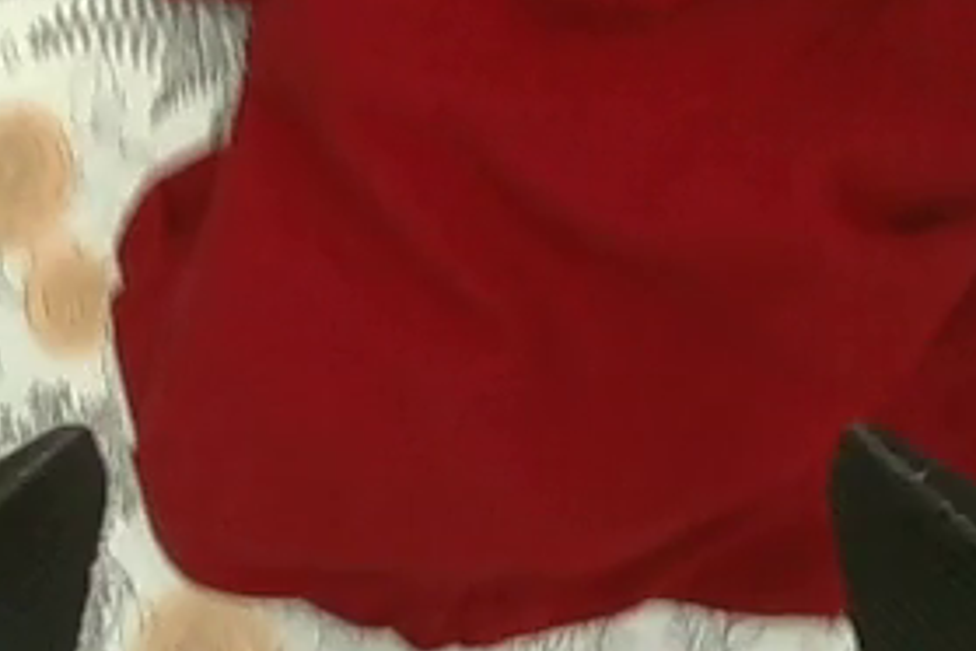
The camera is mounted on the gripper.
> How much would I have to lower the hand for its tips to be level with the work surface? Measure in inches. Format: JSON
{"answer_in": 7.8}
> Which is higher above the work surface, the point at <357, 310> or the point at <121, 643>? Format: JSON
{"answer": "point at <357, 310>"}
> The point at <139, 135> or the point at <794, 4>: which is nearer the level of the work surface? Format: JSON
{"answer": "point at <139, 135>"}
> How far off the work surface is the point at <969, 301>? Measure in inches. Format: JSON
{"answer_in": 0.7}
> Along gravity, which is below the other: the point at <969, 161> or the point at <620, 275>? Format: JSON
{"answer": "point at <969, 161>"}
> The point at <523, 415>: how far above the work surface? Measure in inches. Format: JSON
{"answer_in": 2.1}
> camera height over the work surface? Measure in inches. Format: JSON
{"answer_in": 13.5}
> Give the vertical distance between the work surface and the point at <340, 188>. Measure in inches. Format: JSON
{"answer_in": 2.6}
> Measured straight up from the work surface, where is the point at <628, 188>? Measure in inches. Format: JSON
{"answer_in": 2.3}
